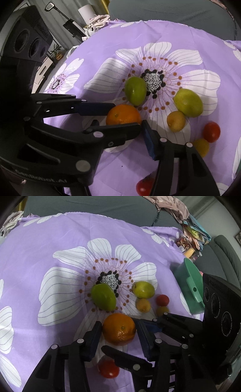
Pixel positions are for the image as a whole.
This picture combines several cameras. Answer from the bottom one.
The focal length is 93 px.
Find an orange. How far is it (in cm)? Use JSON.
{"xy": [119, 329], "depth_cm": 10.1}
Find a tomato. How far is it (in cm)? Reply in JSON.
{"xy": [108, 369], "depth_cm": 9.3}
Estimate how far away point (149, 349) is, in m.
0.066
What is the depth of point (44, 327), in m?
0.077
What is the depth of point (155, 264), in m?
0.206
